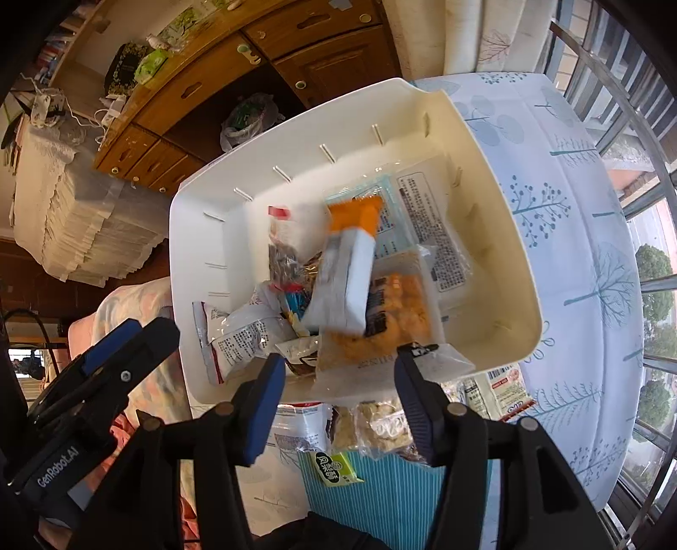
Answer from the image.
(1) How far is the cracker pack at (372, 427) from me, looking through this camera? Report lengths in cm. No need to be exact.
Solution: 18 centimetres
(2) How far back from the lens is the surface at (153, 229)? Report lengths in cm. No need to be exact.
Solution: 108 centimetres
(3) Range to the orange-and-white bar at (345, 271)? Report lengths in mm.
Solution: 183 millimetres
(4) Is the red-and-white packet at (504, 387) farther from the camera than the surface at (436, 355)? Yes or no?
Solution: yes
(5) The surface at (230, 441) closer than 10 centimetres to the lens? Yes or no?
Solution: yes
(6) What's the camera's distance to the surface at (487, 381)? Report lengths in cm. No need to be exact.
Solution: 20 centimetres
